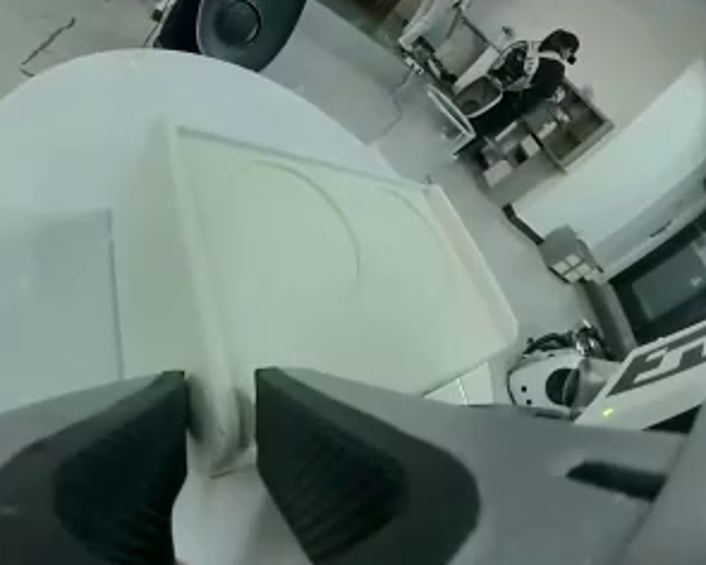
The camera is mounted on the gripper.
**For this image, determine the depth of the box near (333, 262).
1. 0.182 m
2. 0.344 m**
1

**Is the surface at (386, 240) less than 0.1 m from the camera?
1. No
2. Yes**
1

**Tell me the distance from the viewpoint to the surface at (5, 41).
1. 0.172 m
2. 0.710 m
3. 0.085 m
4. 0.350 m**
2

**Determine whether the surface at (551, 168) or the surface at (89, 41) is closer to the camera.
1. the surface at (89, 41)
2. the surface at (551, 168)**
1

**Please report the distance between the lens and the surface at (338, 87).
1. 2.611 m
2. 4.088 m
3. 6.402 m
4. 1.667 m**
1

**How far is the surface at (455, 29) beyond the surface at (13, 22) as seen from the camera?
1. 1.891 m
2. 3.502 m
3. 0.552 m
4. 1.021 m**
2

